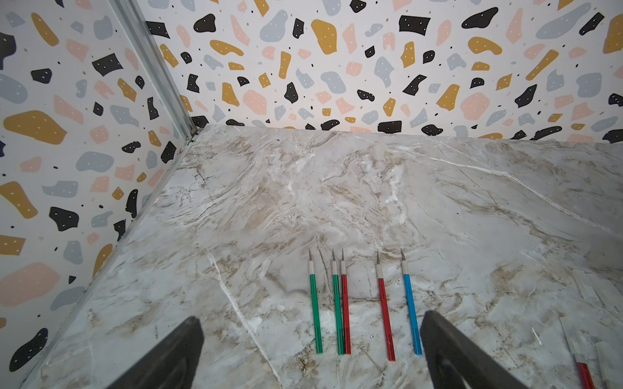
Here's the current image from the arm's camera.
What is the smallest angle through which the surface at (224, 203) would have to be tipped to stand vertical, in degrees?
90
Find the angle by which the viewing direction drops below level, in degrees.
49
